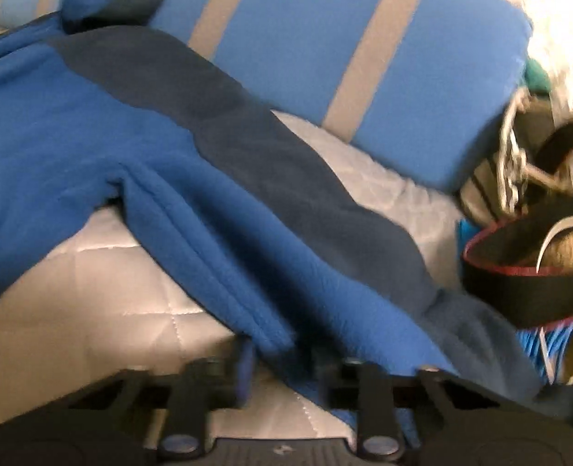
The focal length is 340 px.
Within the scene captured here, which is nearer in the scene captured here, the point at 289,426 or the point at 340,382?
the point at 340,382

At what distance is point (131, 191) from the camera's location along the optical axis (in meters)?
0.154

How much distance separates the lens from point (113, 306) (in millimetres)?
138

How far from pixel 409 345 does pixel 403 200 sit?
0.263 m

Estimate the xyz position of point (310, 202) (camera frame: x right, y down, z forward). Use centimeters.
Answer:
(1.4, -1.8, 20.3)

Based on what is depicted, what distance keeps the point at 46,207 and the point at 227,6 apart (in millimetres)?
362

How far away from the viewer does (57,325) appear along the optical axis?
0.118 meters

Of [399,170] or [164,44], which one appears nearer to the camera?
[164,44]

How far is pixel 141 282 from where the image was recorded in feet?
0.502

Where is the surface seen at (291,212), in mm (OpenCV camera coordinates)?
(3, -12, 197)

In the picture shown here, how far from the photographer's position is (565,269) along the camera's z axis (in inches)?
8.73

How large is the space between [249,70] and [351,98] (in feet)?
0.432

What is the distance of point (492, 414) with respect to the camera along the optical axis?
0.186 ft

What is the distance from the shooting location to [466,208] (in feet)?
1.227

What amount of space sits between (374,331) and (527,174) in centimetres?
33.0

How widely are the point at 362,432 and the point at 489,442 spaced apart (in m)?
0.026

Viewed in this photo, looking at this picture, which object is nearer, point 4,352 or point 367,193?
point 4,352

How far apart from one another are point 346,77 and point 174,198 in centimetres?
30.6

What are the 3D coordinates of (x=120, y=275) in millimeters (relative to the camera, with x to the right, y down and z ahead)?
(-81, 19, 151)

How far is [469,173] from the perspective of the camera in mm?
388

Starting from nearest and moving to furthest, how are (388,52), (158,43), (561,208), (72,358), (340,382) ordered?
(340,382), (72,358), (561,208), (158,43), (388,52)

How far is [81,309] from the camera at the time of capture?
0.129m

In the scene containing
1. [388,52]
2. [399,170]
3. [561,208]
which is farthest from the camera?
[399,170]
